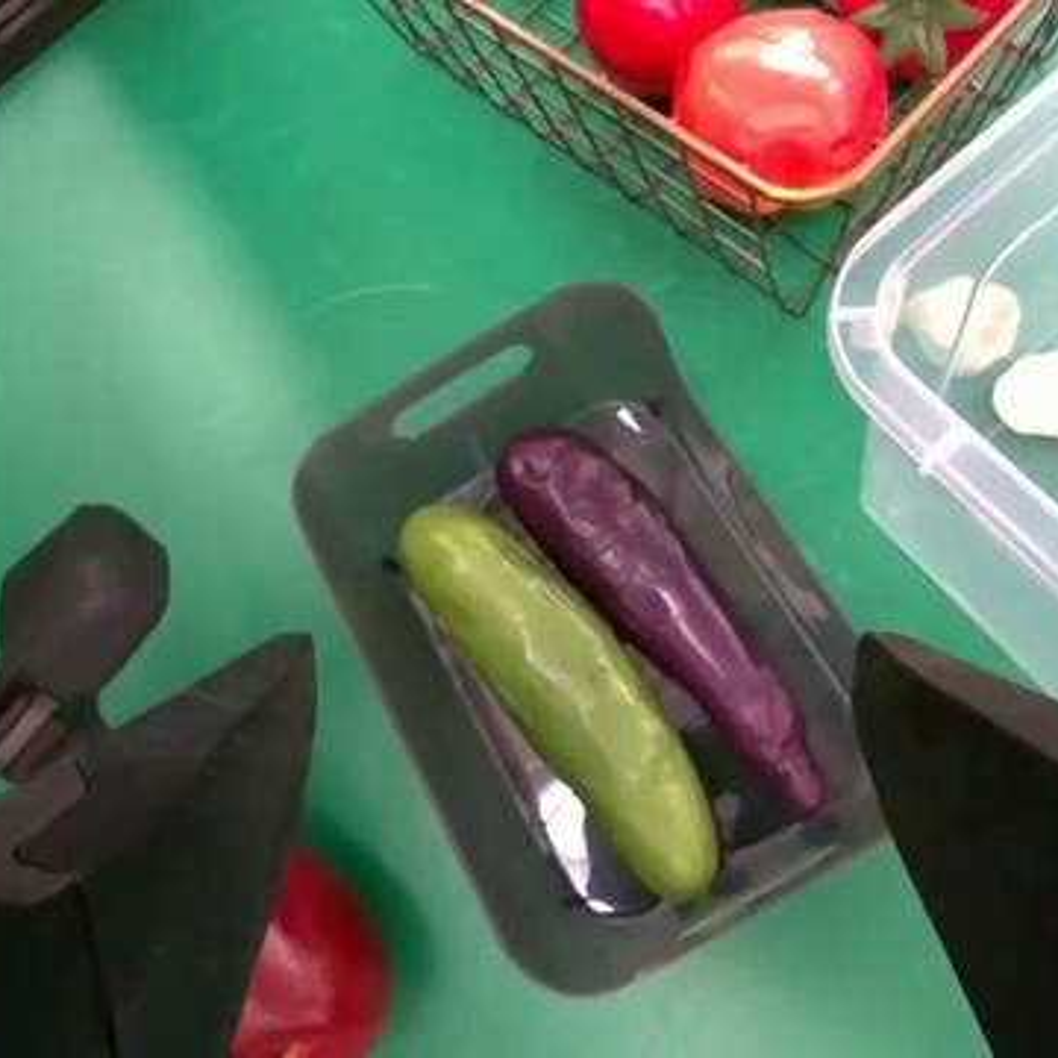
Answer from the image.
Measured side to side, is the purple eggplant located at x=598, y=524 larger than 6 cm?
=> no
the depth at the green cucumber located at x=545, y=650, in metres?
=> 0.328 m
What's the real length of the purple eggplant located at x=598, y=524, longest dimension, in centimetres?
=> 16.3 cm
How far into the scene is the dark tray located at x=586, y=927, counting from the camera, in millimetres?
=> 324 mm
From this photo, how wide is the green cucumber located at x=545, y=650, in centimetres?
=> 4.3 cm
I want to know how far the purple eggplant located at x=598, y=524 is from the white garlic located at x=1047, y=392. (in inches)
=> 6.6 in
